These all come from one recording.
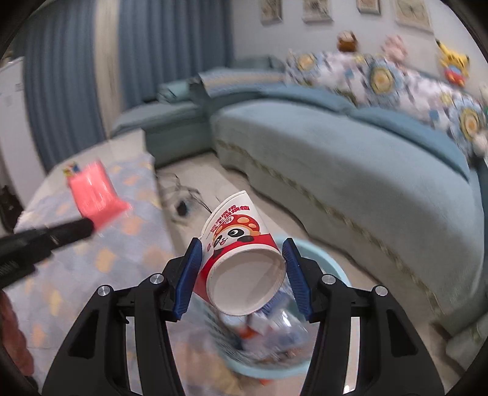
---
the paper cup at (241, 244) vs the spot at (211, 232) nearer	paper cup at (241, 244)
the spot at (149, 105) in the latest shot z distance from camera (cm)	155.4
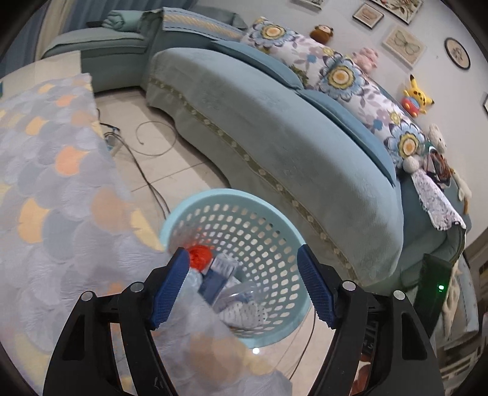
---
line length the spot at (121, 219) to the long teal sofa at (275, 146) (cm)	54.2
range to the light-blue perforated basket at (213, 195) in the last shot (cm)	32.0
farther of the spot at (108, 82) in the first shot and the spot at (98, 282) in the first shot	spot at (108, 82) in the first shot
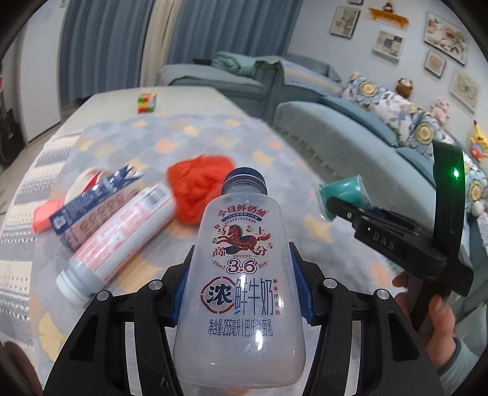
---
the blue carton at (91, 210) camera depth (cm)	14.9
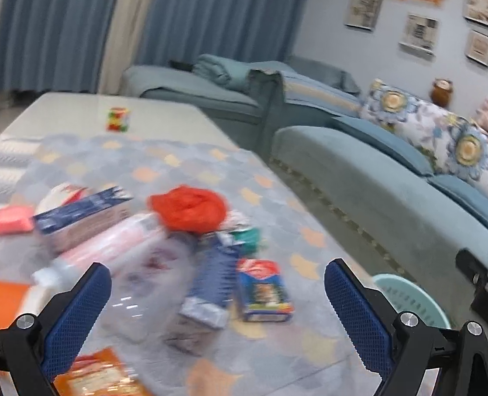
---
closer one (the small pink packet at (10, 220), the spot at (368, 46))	small pink packet at (10, 220)
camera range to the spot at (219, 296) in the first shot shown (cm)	9.6
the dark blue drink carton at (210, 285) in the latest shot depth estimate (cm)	23.6
